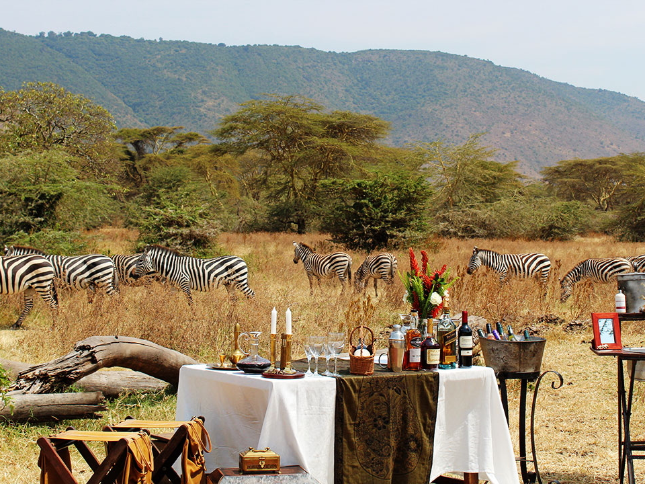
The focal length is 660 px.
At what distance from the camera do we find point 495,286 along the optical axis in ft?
32.7

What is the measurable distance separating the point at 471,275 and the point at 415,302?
662cm

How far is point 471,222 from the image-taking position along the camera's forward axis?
2596 centimetres

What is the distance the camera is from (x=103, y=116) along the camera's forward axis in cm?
2611

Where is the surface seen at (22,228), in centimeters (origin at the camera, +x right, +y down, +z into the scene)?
(-718, -31, 1623)

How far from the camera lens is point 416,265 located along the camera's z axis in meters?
4.10

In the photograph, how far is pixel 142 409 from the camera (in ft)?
18.5

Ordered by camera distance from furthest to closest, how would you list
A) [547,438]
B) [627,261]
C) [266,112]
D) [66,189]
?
[266,112] → [66,189] → [627,261] → [547,438]

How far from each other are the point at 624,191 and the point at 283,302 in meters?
30.4

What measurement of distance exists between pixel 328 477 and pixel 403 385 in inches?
24.9

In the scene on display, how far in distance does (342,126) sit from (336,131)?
328 millimetres

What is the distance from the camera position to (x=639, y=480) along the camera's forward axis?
14.3ft

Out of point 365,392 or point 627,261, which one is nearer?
point 365,392

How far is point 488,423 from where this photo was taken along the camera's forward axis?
3843mm

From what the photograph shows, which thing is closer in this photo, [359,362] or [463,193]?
[359,362]

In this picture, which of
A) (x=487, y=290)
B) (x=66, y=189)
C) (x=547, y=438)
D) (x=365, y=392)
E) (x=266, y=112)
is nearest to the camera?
(x=365, y=392)

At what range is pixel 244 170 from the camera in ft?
128

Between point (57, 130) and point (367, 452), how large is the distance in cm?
2448

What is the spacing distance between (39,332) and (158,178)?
18392mm

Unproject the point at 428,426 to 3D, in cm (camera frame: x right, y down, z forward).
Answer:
(60, 104, 373)

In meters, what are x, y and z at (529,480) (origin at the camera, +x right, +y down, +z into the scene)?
(1.37, 1.57, 4.32)

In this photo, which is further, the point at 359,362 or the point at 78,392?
the point at 78,392

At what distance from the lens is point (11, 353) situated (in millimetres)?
7542
